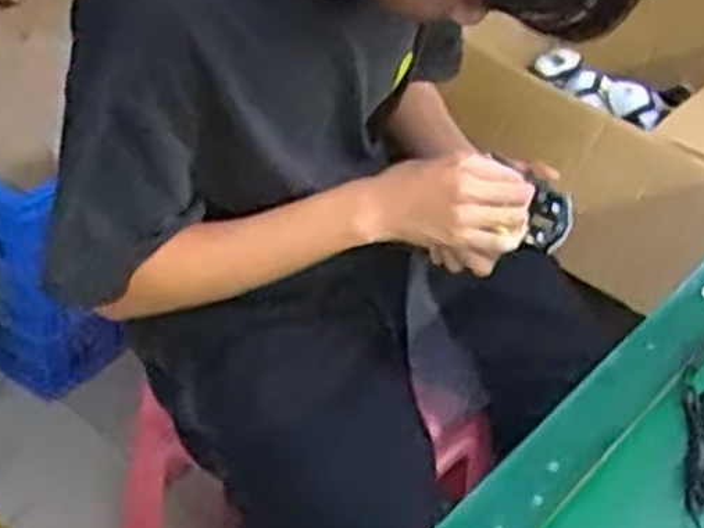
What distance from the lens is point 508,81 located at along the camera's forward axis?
1.173 metres

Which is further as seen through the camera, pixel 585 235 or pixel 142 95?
pixel 585 235

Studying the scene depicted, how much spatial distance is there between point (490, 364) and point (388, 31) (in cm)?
36.2

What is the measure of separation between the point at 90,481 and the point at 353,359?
2.384ft

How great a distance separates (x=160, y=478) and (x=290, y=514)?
0.225m

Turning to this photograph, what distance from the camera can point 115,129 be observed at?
0.772m

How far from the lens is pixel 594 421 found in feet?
2.369

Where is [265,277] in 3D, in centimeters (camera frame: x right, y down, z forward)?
(-7.3, 1.1, 89.3)

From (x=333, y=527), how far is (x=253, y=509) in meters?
0.094

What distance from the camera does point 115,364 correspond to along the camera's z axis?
1.481m

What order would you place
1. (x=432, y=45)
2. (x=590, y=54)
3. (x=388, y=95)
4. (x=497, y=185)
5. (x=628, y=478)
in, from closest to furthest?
(x=628, y=478)
(x=497, y=185)
(x=388, y=95)
(x=432, y=45)
(x=590, y=54)

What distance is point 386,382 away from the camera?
984 millimetres

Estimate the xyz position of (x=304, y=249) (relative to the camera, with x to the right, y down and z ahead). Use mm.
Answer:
(-39, -12, 875)

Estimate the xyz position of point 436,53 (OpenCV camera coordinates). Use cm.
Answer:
(9.0, -22.4, 108.4)

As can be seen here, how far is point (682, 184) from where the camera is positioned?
41.92 inches

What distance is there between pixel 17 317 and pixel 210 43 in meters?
0.876

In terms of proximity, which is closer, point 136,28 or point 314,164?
point 136,28

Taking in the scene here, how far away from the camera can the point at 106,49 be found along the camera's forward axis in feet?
2.452

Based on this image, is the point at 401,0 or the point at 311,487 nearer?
the point at 401,0

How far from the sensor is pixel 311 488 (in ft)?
3.377

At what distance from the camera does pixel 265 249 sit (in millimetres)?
876

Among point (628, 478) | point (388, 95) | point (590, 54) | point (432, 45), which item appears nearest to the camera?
point (628, 478)

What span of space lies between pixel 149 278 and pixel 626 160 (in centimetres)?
53.2
